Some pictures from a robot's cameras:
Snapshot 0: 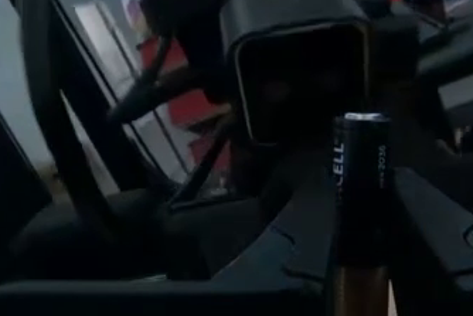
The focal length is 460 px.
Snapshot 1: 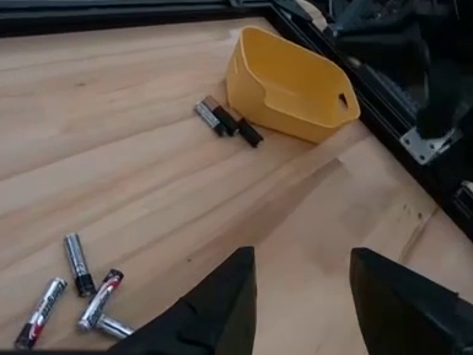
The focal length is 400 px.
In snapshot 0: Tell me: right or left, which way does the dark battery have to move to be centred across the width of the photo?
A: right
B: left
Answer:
B
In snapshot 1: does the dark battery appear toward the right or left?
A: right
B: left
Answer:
B
